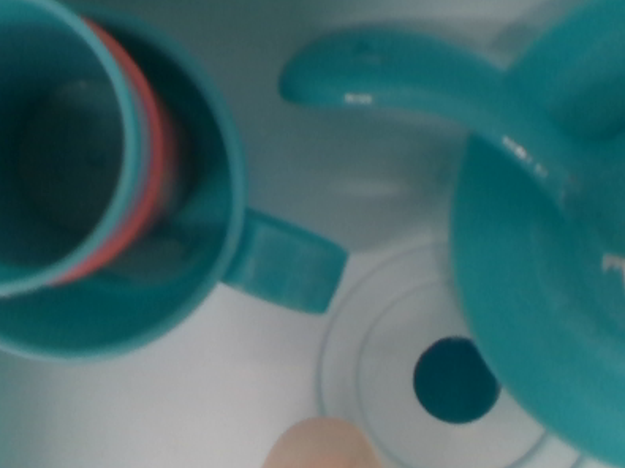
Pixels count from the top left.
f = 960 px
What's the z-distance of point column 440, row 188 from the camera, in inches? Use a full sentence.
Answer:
Along the camera's viewing axis, point column 440, row 188 is 7.8 inches out.
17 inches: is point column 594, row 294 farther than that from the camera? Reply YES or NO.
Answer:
NO
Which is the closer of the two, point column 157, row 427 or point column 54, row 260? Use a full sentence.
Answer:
From the camera's viewpoint, the closer of point column 157, row 427 and point column 54, row 260 is point column 54, row 260.
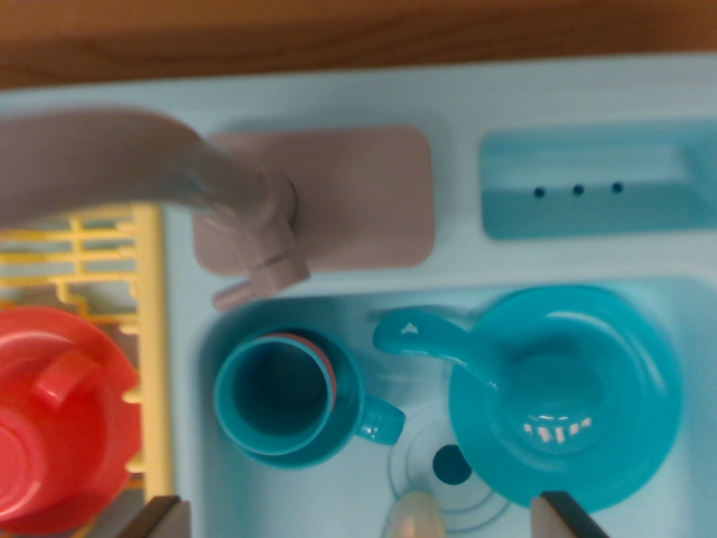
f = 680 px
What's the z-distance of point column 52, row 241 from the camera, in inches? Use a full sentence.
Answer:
Along the camera's viewing axis, point column 52, row 241 is 11.5 inches out.
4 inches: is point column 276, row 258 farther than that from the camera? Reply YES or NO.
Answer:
YES
